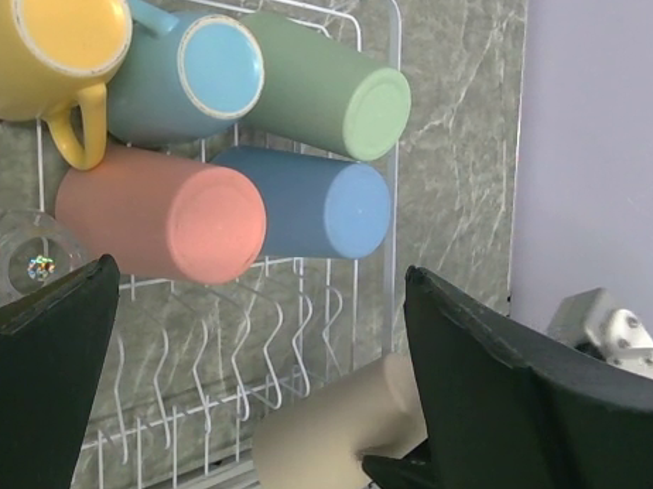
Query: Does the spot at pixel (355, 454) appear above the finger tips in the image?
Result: No.
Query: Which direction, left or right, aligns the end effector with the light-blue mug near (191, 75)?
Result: Left.
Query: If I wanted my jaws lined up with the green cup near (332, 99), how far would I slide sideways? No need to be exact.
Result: Right 3 cm.
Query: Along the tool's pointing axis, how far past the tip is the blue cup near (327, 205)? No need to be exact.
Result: 13 cm.
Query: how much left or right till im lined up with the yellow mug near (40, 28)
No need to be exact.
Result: Left 10 cm.
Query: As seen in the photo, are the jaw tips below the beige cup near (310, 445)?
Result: No.
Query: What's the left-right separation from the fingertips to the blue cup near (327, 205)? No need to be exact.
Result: Right 3 cm.
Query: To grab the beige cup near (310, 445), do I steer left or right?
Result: Right.
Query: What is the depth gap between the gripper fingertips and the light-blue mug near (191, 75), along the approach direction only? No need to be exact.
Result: 16 cm.
